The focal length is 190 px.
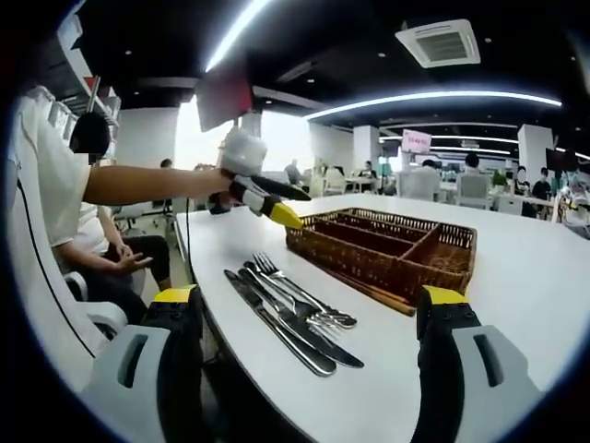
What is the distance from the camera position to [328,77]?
3.305 metres

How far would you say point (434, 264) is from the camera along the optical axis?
0.898 ft

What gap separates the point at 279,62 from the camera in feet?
9.218

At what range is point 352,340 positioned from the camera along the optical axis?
0.492 ft

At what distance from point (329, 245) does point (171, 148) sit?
4.477m

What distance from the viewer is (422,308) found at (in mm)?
83

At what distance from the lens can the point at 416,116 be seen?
4286 millimetres

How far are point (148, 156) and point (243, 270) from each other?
4.460 m

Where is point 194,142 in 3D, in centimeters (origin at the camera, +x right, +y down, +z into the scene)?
(-243.5, -135.1, 357.9)

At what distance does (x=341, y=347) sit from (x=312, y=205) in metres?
0.745

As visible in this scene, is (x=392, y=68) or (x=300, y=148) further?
(x=300, y=148)

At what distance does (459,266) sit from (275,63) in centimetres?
381.2

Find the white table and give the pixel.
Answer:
(516, 277)

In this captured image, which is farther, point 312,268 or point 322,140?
point 322,140

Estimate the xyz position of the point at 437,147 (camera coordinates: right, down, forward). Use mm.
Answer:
(3628, -1597, 4348)

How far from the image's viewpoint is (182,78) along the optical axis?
2.484 m

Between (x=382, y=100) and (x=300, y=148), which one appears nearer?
(x=382, y=100)

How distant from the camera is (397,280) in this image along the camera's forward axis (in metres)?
0.212
